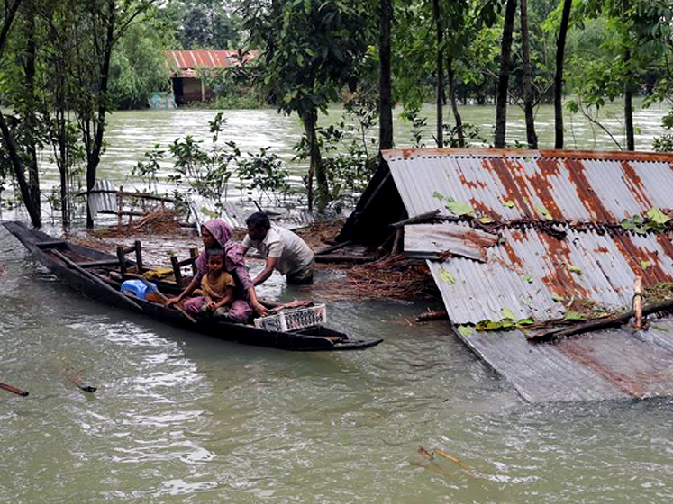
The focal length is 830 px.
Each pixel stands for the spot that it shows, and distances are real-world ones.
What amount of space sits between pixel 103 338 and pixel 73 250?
127 inches

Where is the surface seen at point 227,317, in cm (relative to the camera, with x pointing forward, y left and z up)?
(767, 101, -60)

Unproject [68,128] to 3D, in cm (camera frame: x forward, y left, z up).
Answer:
(1411, 462, 213)

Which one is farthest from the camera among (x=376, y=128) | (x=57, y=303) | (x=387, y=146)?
(x=376, y=128)

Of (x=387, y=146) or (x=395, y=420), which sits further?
(x=387, y=146)

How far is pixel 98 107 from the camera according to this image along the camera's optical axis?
1400 cm

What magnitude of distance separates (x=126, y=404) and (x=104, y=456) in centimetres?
95

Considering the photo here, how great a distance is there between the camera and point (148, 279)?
9.25 meters

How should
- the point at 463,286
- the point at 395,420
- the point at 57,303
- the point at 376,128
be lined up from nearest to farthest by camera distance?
the point at 395,420
the point at 463,286
the point at 57,303
the point at 376,128

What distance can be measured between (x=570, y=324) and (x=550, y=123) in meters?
29.4

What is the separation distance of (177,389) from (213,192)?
30.9 ft

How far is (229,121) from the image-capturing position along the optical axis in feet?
132

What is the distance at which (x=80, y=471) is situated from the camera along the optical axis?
5492mm

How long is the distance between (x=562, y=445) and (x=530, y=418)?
430 millimetres

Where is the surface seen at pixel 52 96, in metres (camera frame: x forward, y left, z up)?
(13.71, 4.74, 2.60)

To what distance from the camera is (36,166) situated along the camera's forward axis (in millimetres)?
14199

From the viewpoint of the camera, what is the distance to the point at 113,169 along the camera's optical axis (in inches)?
876

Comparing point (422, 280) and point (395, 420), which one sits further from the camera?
point (422, 280)

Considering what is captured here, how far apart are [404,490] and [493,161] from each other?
507 centimetres

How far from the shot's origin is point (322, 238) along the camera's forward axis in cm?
1226

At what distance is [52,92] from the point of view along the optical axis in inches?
543

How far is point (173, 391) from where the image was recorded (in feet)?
22.7
